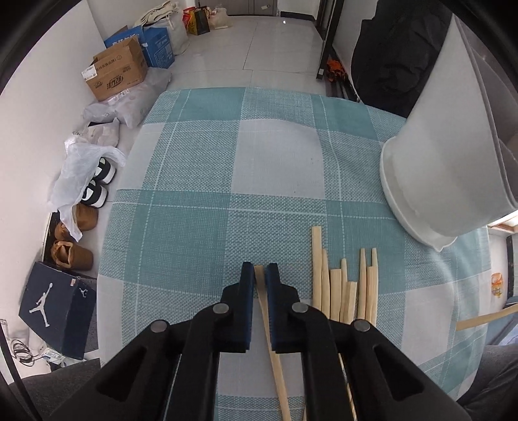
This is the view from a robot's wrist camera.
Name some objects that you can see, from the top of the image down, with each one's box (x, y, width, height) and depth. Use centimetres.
white plastic bag: [83, 68, 88, 61], 59.4 cm
black and white shoe: [93, 157, 23, 27], 55.3 cm
black and white shoe: [81, 180, 26, 28], 52.0 cm

